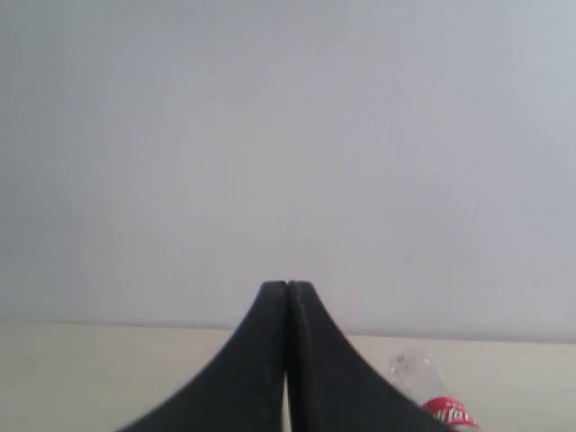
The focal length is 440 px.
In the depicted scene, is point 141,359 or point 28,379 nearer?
point 28,379

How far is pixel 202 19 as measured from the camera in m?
0.590

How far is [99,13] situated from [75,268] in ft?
1.155

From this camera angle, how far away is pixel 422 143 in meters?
0.680

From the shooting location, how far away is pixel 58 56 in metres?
0.575

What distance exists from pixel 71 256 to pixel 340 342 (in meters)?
0.643

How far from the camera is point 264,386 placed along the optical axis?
0.230 feet

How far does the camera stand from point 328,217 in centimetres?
68.6

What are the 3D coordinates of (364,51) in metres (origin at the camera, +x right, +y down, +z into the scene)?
(0.112, -0.205, 0.632)

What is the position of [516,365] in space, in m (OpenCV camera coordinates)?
(0.362, 0.268, 0.706)

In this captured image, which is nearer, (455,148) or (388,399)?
(388,399)

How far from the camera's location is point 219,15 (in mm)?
591

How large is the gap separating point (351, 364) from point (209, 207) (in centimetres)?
59.0

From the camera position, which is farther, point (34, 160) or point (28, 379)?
point (34, 160)

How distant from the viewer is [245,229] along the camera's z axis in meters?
0.671

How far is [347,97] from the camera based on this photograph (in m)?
0.645

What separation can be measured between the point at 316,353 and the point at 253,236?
59.8cm

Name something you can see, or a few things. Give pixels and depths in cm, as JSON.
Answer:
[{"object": "red label", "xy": [435, 402], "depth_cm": 47.2}]
